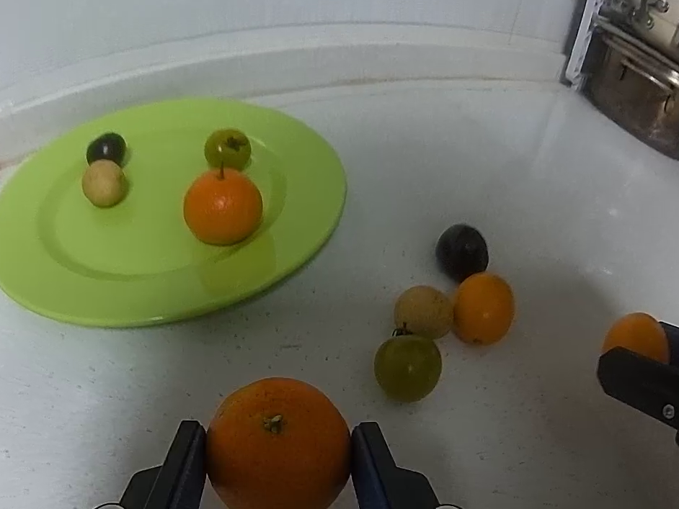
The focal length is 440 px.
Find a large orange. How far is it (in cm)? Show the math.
Pixel: (277, 435)
Endpoints: (207, 451), (349, 451)
Apparent size = 349 - 207 = 142 px
Actual size ≈ 3.5 cm
Distance from the camera = focal length · actual size / apparent size = 440 · 3.5 / 142 = 10.8 cm
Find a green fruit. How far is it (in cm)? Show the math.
Pixel: (409, 363)
Endpoints: (400, 401), (413, 335)
Apparent size = √((413 - 400)² + (401 - 335)²) = 67 px
Actual size ≈ 2.7 cm
Distance from the camera = focal length · actual size / apparent size = 440 · 2.7 / 67 = 17.7 cm
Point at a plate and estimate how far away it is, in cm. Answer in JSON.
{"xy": [68, 259], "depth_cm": 21.8}
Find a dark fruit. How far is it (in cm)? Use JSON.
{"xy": [461, 250], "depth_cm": 20.7}
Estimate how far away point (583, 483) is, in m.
0.151
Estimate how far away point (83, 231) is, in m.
0.234
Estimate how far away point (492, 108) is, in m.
0.378
